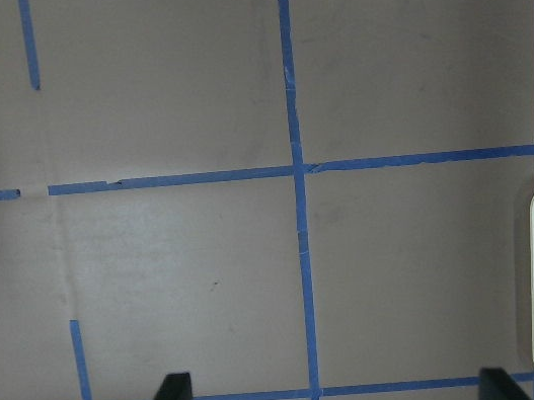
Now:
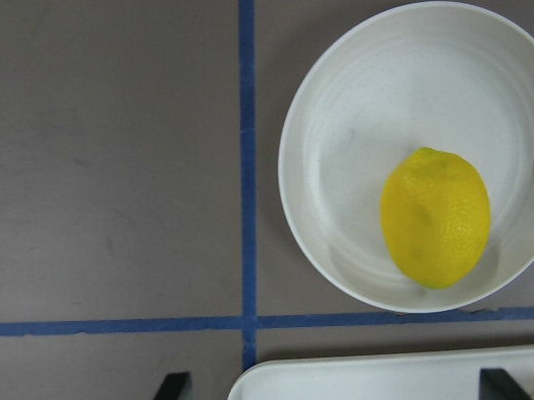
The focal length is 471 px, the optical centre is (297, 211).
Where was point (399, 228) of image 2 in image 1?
out of view
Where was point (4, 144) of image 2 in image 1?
[376, 27]
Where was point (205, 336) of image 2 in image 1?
[509, 161]
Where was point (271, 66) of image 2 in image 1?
out of view
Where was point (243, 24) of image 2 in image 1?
out of view
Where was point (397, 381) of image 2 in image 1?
out of view
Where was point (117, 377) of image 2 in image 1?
[445, 195]
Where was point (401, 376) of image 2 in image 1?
out of view
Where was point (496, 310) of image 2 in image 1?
out of view
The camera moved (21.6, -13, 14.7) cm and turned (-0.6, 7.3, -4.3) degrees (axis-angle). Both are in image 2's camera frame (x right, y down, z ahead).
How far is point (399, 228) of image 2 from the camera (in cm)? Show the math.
In image 1: out of view, so can't triangulate
Depth by eye ≈ 28.1 cm
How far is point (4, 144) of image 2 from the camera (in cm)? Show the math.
In image 1: (376, 27)
Lens distortion: small
Corrected for the turn = (376, 27) rotated by (0.6, -7.3, 4.3) degrees = (329, 28)
Shift in x = 329 - 4 = 325 px
Pixels from centre = 329 - 297 = 32 px
Depth = (focal length * move right - pixels from centre * move ahead) / shift = (471 * 21.6 - 32 * 14.7) / 325 = (10173.6 - 470.4) / 325 = 9703.2 / 325 = 29.9 cm
